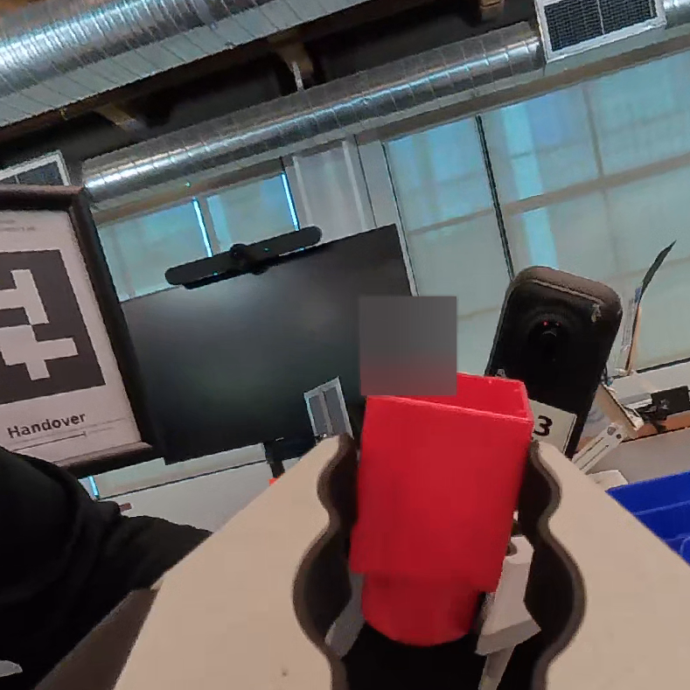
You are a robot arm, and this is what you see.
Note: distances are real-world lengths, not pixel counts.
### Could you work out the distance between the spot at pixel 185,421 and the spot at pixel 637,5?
347.1 centimeters

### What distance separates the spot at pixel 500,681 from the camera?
18.9 centimeters

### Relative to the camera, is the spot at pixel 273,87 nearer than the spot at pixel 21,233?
no

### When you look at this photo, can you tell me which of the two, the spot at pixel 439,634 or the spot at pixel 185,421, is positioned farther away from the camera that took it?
the spot at pixel 185,421

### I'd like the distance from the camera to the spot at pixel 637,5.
437.5 centimeters

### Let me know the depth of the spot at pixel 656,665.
7.1 centimeters

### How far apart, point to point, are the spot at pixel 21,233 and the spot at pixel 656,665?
87.0 centimeters

